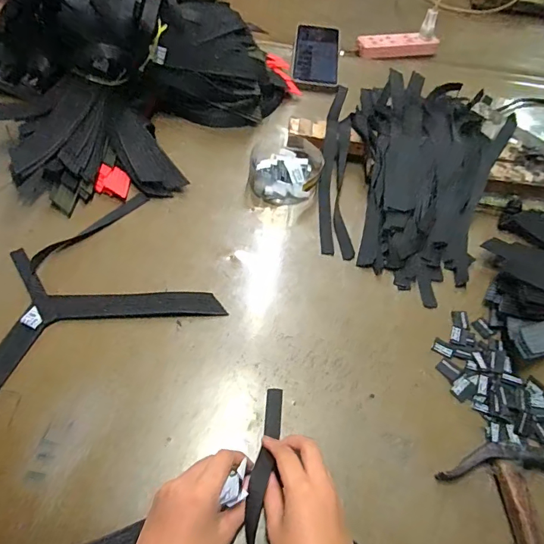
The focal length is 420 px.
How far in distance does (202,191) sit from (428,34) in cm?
53.9

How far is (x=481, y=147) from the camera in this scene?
0.616 m

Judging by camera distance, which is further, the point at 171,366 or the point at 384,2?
the point at 384,2

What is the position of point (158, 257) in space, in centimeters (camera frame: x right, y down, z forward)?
(-14.4, -1.3, 52.3)

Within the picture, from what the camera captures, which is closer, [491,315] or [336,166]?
[491,315]

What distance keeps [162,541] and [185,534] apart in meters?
0.019

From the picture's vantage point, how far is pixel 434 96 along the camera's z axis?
0.732m

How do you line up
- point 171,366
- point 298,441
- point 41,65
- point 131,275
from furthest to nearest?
point 41,65 > point 131,275 > point 171,366 > point 298,441

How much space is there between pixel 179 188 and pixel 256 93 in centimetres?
19.2

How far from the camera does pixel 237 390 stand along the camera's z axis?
0.438 meters

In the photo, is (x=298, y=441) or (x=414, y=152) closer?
(x=298, y=441)

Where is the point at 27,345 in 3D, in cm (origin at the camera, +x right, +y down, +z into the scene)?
(-27.2, 8.4, 44.5)

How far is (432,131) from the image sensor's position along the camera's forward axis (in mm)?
600

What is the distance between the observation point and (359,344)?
1.606 feet

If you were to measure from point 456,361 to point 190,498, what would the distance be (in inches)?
13.00

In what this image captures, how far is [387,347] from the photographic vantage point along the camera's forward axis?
49.1cm

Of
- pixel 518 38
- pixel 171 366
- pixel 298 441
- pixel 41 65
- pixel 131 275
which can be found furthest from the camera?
pixel 518 38

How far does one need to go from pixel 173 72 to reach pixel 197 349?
0.395 meters

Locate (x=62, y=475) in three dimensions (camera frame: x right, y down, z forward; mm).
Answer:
(-204, 198, 376)

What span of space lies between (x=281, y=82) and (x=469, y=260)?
39.3 cm

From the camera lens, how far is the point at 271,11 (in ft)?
3.054

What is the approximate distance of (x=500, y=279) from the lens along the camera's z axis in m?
0.538

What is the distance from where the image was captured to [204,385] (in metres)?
0.436
